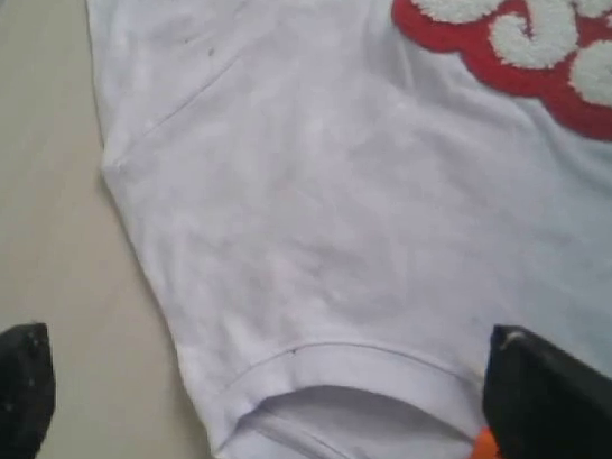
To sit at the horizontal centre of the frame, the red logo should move left.
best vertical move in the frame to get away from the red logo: down
